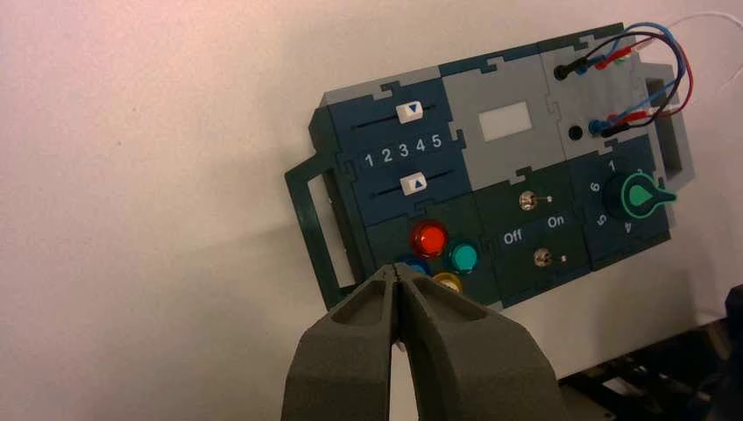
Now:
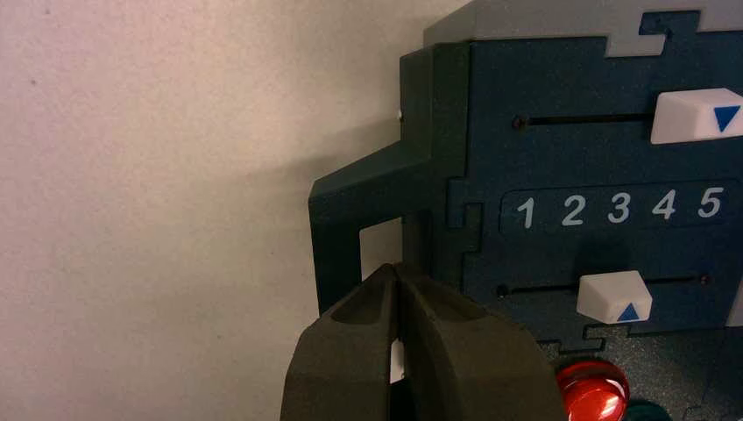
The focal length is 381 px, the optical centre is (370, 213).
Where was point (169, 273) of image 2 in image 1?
[194, 251]
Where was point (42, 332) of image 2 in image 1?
[104, 299]
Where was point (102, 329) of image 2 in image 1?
[144, 293]
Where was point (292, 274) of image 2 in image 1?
[267, 247]
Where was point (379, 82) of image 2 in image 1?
[310, 143]
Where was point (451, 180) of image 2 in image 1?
[337, 154]
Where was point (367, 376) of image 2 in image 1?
on the gripper
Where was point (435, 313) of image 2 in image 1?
on the gripper
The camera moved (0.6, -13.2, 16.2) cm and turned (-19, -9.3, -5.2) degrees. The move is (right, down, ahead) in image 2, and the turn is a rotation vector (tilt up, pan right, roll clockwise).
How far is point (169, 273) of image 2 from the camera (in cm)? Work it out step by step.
Same point in image 1: (194, 251)
Lens distortion: small
With the camera's turn undone = (194, 251) rotated by (19, 9.3, 5.2) degrees = (264, 111)
Shift in y = 111 - 273 = -162 px
Pixels from centre = 111 - 213 = -102 px
Depth = (focal length * move down - pixels from centre * move ahead) / shift = (381 * (-13.2) - (-102) * 16.2) / (-162) = (-5029.2 - (-1652.4)) / (-162) = -3376.8 / (-162) = 20.8 cm
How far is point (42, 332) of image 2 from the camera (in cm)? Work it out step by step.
Same point in image 1: (104, 299)
Lens distortion: small
With the camera's turn undone = (104, 299) rotated by (19, 9.3, 5.2) degrees = (189, 150)
Shift in y = 150 - 332 = -182 px
Pixels from centre = 150 - 213 = -63 px
Depth = (focal length * move down - pixels from centre * move ahead) / shift = (381 * (-13.2) - (-63) * 16.2) / (-182) = (-5029.2 - (-1020.6)) / (-182) = -4008.6 / (-182) = 22.0 cm
